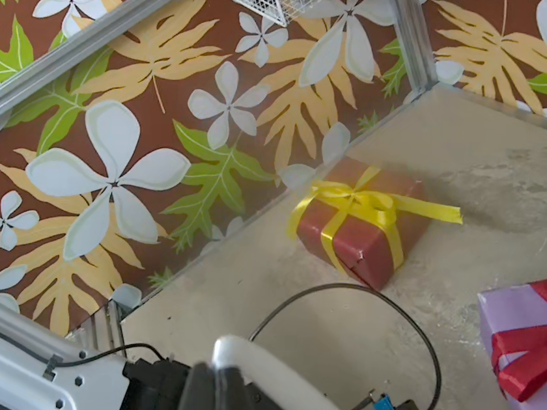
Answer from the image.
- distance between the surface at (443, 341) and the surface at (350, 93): 46 cm
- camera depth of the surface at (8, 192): 63 cm
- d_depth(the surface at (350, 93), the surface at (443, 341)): 30 cm
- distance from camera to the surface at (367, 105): 90 cm
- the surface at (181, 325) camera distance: 72 cm
